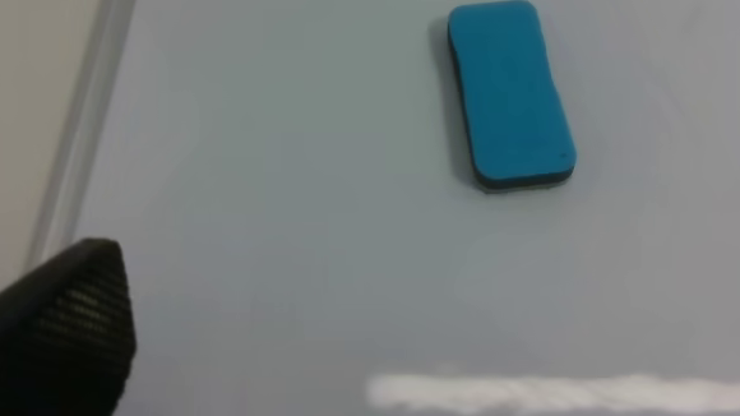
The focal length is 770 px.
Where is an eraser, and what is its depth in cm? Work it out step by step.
Position in the image: (509, 93)
Edges: (461, 103), (555, 85)
Span in the image = √((555 - 461)² + (103 - 85)²) = 96 px
True span ≈ 4.7 cm
Depth = focal length × true span / span in the image = 770 × 4.7 / 96 = 37.7 cm
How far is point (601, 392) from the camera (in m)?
0.335
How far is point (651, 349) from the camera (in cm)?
34.2
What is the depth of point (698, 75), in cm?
40.1
